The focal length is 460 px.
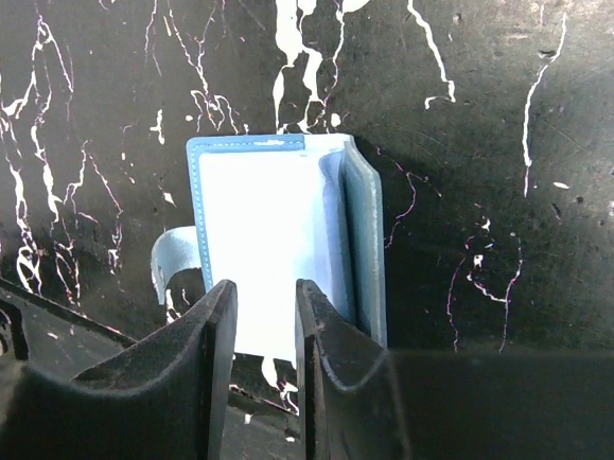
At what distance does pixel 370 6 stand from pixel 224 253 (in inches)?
4.27

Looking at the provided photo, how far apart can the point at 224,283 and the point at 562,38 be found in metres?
0.12

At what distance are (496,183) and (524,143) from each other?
15mm

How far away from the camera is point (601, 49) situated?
0.13 metres

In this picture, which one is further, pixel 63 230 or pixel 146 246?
pixel 63 230

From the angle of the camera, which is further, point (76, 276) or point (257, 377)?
point (76, 276)

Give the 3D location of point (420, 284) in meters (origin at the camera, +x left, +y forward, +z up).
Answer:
(-0.043, 0.178, -0.021)

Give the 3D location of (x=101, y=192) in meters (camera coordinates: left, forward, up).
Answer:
(0.114, 0.249, 0.021)

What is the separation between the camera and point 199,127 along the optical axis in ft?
0.67

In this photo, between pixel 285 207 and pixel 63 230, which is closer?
pixel 285 207

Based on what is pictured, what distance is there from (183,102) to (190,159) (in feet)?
0.11

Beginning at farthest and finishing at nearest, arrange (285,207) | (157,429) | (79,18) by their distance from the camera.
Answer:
(79,18)
(285,207)
(157,429)

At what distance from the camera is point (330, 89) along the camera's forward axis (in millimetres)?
173

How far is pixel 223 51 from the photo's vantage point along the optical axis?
189 mm

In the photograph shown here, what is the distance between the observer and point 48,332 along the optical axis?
0.33 meters

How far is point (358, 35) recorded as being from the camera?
163 millimetres

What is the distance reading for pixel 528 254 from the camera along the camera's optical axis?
0.16m

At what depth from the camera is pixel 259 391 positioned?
0.24 m

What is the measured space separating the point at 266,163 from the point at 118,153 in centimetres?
10.5

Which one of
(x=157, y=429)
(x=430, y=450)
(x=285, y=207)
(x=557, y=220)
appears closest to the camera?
(x=430, y=450)

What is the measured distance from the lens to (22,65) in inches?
9.85

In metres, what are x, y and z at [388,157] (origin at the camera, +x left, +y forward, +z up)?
(-0.030, 0.170, 0.027)

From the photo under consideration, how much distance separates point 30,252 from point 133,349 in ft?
0.86
